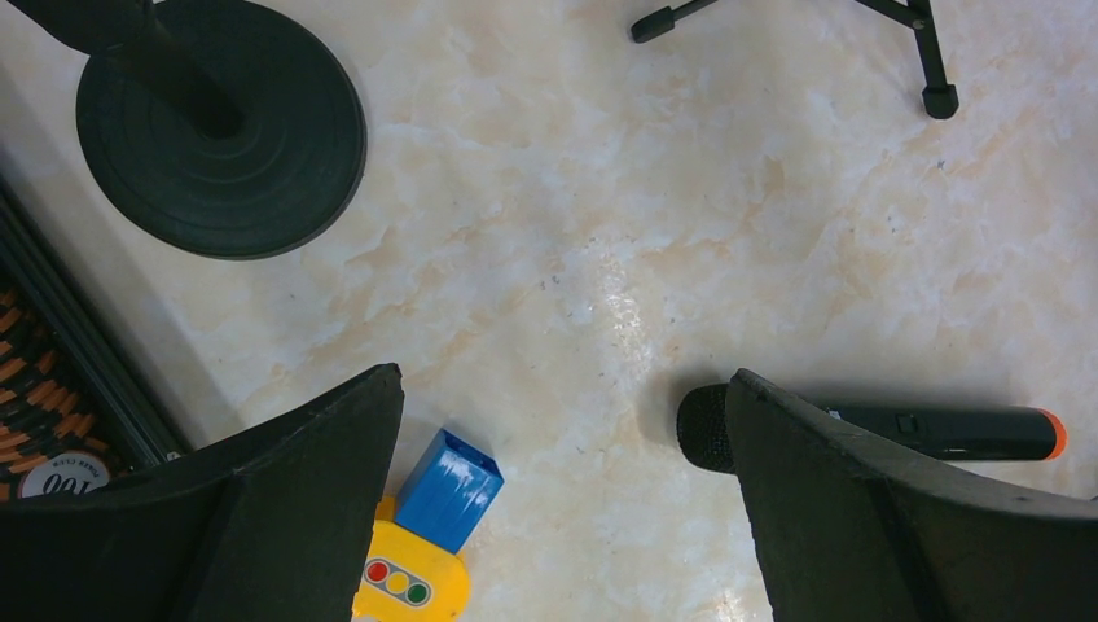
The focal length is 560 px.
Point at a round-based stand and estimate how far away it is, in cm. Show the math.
Position in the image: (238, 195)
Edges: (124, 213), (324, 48)
Size in pixels = √((324 − 124)² + (213 − 48)²) = 259 px
Actual size ≈ 10.6 cm
Depth = focal length × actual size / size in pixels = 560 × 10.6 / 259 = 22.9 cm
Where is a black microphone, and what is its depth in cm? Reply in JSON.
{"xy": [954, 433], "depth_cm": 30.3}
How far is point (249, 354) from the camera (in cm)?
24.8
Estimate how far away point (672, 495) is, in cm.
30.1
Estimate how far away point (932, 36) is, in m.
0.293
